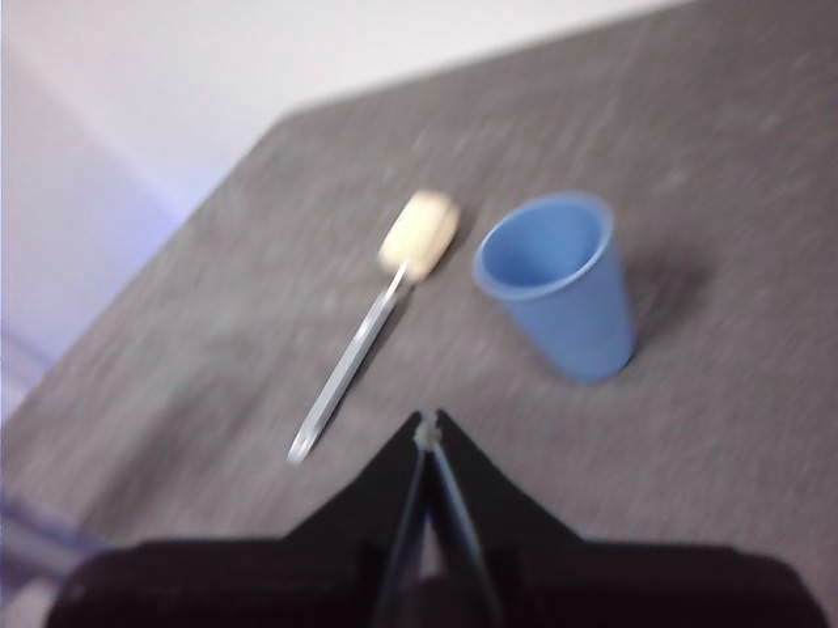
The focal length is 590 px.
length of the cup (centimeters): 12
the cup physical width (centimeters): 8
viewer distance to the cup (centimeters): 40
